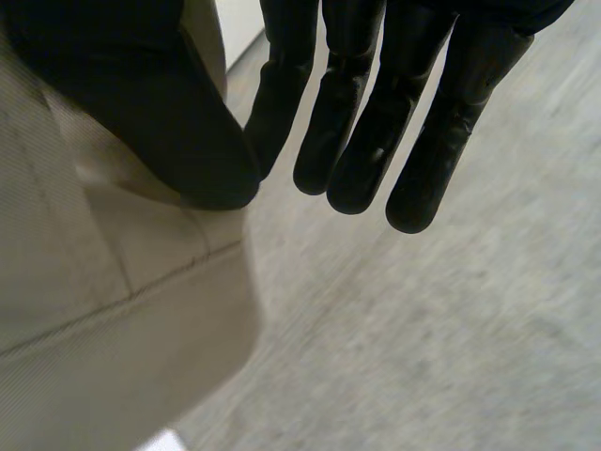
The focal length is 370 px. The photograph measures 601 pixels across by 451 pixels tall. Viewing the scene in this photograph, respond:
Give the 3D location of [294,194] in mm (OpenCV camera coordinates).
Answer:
(-6, -57, 769)

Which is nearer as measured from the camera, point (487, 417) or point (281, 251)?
point (487, 417)

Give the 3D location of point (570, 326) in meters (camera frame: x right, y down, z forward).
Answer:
(0.399, 0.152, 0.535)

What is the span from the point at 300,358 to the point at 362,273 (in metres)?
0.186

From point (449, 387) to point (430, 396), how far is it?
3.2cm

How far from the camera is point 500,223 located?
61.3 centimetres

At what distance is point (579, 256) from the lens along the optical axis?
0.558 meters

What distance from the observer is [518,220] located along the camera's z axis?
1.982 feet

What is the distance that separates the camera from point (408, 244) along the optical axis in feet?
2.150

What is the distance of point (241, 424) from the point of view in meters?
0.658

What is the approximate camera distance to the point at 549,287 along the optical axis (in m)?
0.559

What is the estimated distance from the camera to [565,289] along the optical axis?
1.808 ft

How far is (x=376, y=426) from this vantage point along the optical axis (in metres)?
0.583

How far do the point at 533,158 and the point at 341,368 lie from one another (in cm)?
48.6

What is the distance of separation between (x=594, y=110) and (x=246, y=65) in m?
0.736

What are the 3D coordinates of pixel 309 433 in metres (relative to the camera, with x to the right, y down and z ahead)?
(0.020, 0.352, 0.613)

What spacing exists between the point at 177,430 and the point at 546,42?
996 mm

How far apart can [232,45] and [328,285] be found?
67.7 centimetres

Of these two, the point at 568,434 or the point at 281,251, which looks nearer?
the point at 568,434

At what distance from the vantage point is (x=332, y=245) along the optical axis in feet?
2.312
